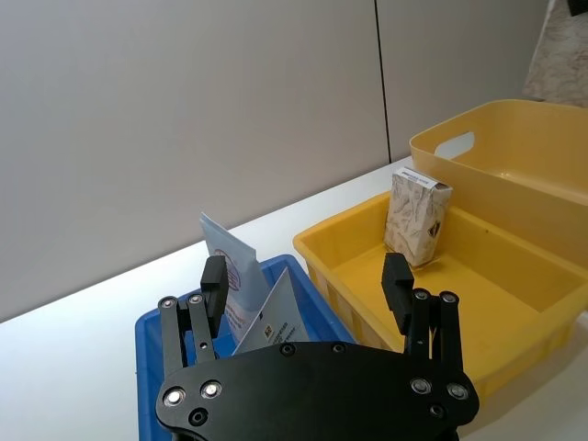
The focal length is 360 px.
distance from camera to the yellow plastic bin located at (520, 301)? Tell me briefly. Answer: Maybe 35.7 cm.
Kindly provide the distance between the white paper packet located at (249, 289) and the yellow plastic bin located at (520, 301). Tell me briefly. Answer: Around 27.5 cm, point to point.
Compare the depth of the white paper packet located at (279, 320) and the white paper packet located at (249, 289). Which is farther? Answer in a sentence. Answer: It's the white paper packet located at (249, 289).
